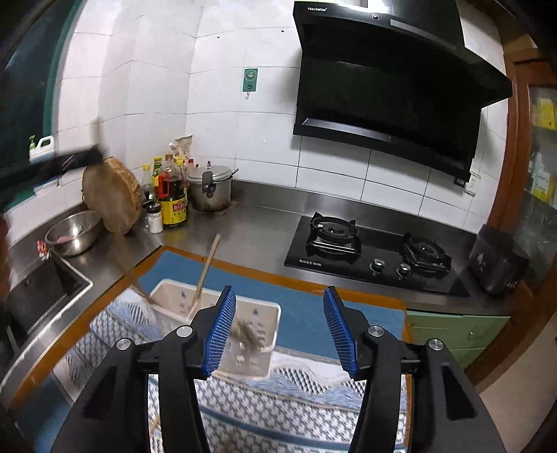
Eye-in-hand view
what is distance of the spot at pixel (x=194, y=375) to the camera roughly 2.4 in
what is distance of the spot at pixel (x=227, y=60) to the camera roughly 31.6 in
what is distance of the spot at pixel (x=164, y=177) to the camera roughly 28.4 in
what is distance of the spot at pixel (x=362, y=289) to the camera roughly 23.6 in
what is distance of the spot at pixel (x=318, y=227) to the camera roughly 32.6 in
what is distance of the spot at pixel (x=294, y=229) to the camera roughly 35.7 in
